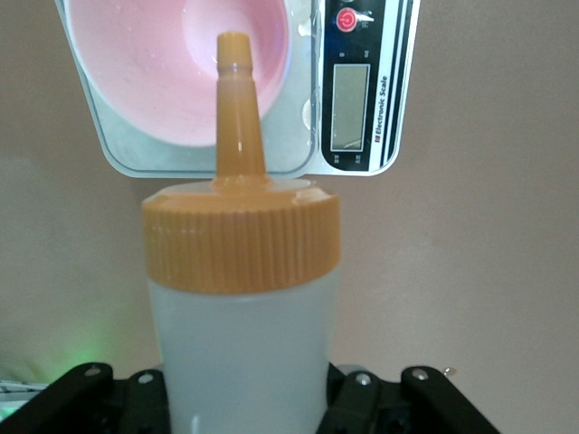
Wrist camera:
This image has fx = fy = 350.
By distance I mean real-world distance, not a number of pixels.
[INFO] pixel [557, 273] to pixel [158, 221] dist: 33.5 cm
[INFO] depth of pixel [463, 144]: 24.5 cm
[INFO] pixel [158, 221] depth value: 7.6 cm
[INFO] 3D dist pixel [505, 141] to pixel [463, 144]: 2.7 cm
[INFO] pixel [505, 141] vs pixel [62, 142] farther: pixel [62, 142]
